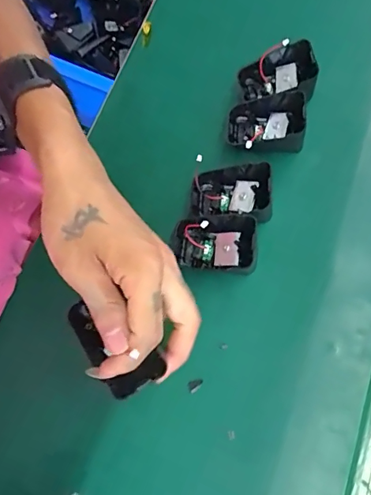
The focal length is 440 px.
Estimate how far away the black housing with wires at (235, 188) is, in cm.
36.4
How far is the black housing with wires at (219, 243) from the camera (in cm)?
34.9
